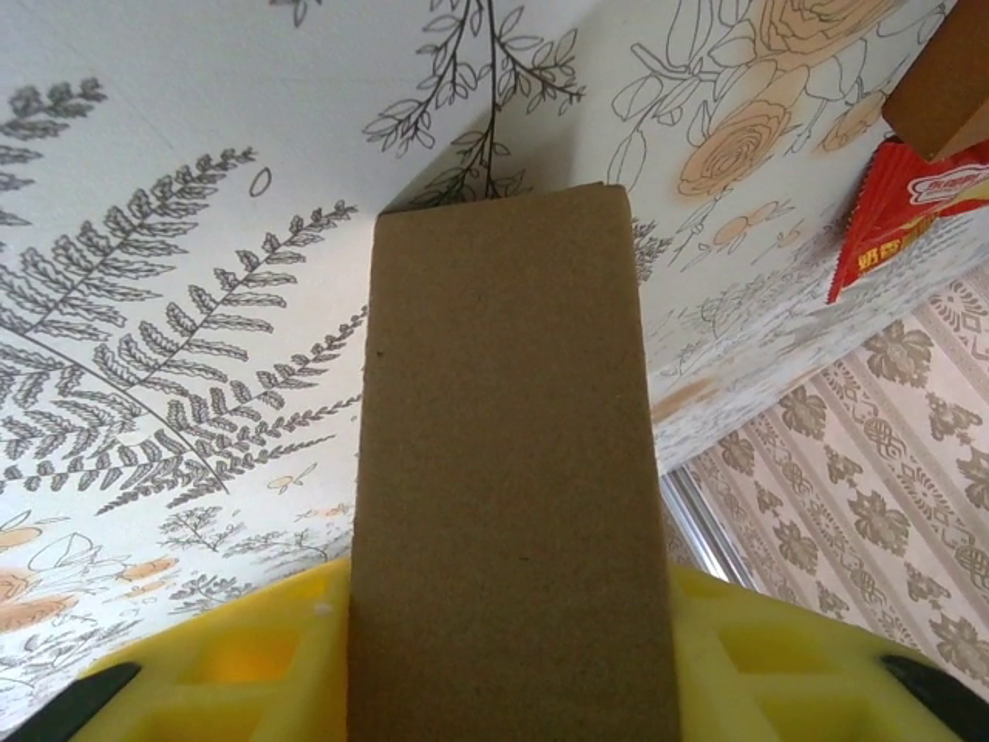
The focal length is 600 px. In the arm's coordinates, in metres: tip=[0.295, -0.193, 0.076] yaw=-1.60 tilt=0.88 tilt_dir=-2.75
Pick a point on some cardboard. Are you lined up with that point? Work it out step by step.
Cardboard: pixel (510, 609)
Going straight down, the gripper lands at: (359, 279)
Gap right in the picture ≈ -0.001 m
Gap up in the picture ≈ 0.023 m (measured in the arm's xy plane; from this camera angle, the point appears below the landing spot)
Picture right, in the arm's axes = (cos(yaw), sin(yaw)) = (cos(-1.60), sin(-1.60)) = (-0.029, -1.000)
Picture up, in the arm's axes = (-sin(yaw), cos(yaw)) = (1.000, -0.029)
Move = gap right × picture right + gap up × picture up = -0.001 × (-0.029, -1.000) + 0.023 × (1.000, -0.029) = (0.023, 0.000) m
New position = tip + move = (0.295, -0.193) + (0.023, 0.000) = (0.318, -0.193) m
Distance to move = √(0.023² + 0.000²) = 0.023 m
Lined up (within 0.02 m)? 0.023 ≥ 0.02, so no
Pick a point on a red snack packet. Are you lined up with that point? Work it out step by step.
Red snack packet: pixel (907, 192)
Going straight down, the gripper lands at: (359, 279)
Gap right in the picture ≈ 0.156 m
Gap up in the picture ≈ -0.051 m (measured in the arm's xy plane; from this camera angle, the point appears above the landing spot)
Picture right, in the arm's axes = (cos(yaw), sin(yaw)) = (cos(-1.60), sin(-1.60)) = (-0.029, -1.000)
Picture up, in the arm's axes = (-sin(yaw), cos(yaw)) = (1.000, -0.029)
Move = gap right × picture right + gap up × picture up = 0.156 × (-0.029, -1.000) + (-0.051) × (1.000, -0.029) = (-0.056, -0.155) m
New position = tip + move = (0.295, -0.193) + (-0.056, -0.155) = (0.239, -0.348) m
Distance to move = √((-0.056)² + (-0.155)²) = 0.165 m
Lined up (within 0.02 m)? 0.165 ≥ 0.02, so no
